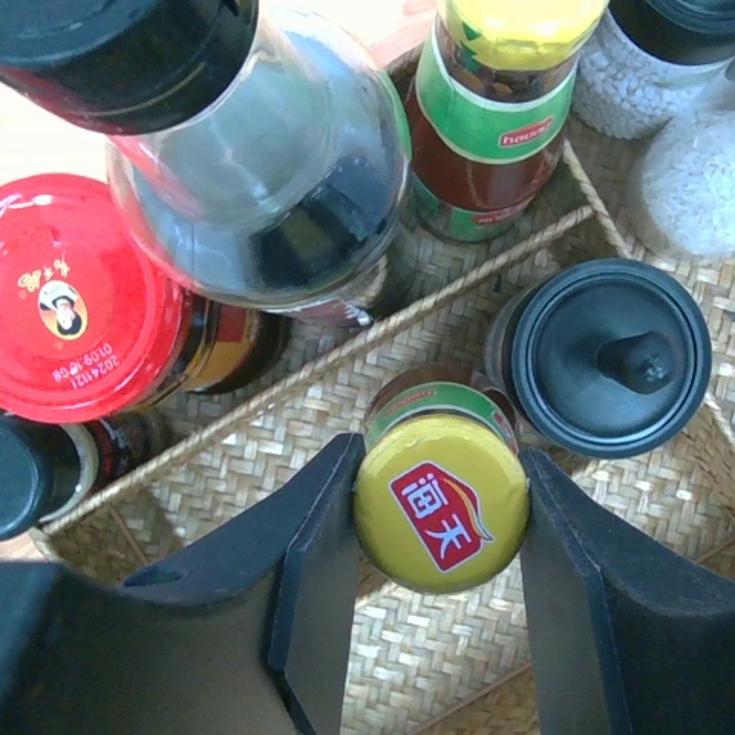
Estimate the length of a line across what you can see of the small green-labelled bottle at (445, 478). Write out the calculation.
Physical size: about 4.4 cm
Edges: (423, 593), (464, 384)
Size in pixels = sqrt((464 - 423)^2 + (593 - 384)^2) = 213 px
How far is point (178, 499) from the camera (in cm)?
31.1
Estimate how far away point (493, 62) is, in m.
0.13
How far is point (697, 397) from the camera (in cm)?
20.5
